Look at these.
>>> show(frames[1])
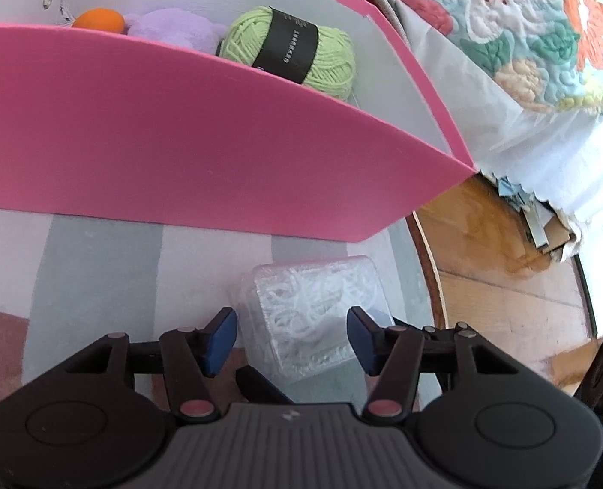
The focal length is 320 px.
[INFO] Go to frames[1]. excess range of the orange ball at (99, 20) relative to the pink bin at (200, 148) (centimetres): 4.0
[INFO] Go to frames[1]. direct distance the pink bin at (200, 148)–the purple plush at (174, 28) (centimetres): 15.4
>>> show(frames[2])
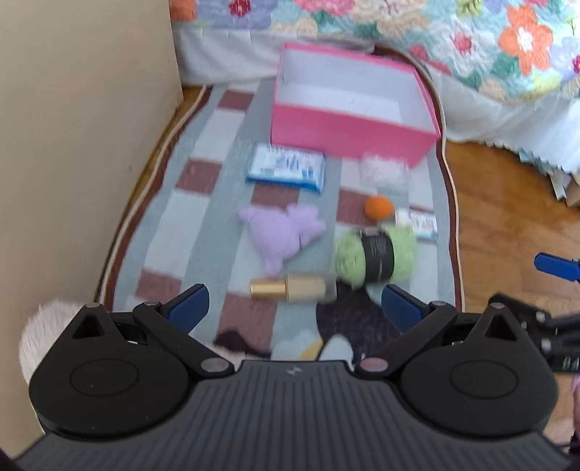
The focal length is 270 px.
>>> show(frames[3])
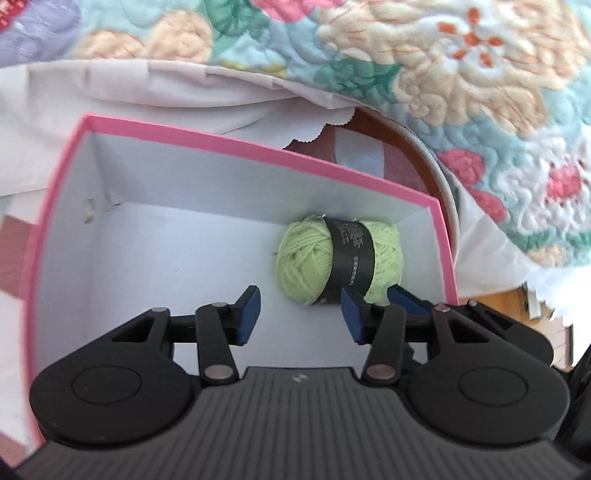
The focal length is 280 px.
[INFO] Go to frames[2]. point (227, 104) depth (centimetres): 50.5
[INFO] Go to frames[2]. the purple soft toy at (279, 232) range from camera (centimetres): 35.7
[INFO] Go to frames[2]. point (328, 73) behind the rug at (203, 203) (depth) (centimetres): 10.7
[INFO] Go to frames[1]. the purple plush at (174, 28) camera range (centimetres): 18.5
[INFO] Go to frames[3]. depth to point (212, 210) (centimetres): 22.9
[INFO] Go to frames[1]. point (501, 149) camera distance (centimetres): 42.4
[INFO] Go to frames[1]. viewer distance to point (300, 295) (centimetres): 15.5
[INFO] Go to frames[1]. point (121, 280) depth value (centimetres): 13.9
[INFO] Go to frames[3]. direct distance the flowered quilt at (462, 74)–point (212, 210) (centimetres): 21.6
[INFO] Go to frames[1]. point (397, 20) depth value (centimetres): 24.8
